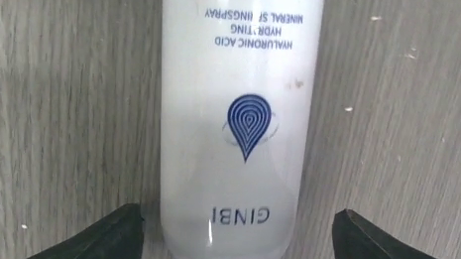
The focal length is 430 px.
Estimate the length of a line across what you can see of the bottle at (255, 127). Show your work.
Real size ≈ 4.2 cm
Endpoints: (161, 126), (306, 128)
Apparent size = √((306 - 161)² + (128 - 126)²) = 145 px
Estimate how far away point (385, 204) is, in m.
0.192
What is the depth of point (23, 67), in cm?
12.4
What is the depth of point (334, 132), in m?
0.169
